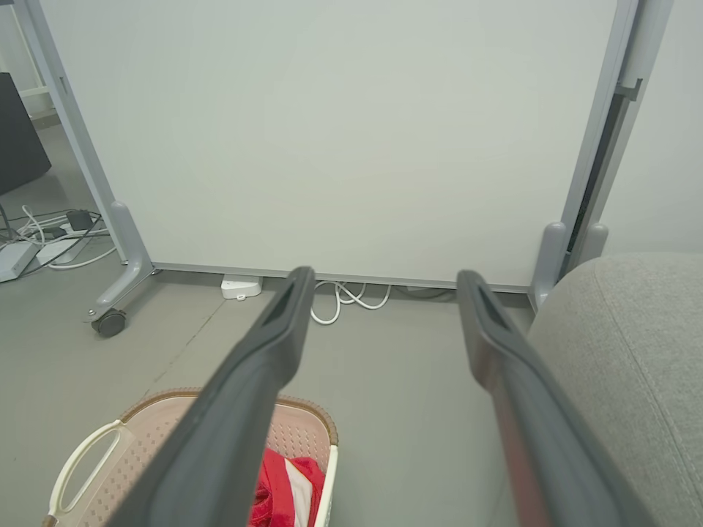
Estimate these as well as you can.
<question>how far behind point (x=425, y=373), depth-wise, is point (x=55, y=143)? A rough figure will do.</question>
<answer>Around 155 cm deeper.</answer>
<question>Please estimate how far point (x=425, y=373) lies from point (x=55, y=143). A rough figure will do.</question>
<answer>That's roughly 263 cm.</answer>
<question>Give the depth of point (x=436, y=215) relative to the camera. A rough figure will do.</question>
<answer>Approximately 70 cm.</answer>
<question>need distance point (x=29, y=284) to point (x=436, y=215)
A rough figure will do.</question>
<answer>My estimate is 110 cm.</answer>
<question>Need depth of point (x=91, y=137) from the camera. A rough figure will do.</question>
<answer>Its depth is about 77 cm.</answer>
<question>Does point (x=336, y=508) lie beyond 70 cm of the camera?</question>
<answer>No.</answer>
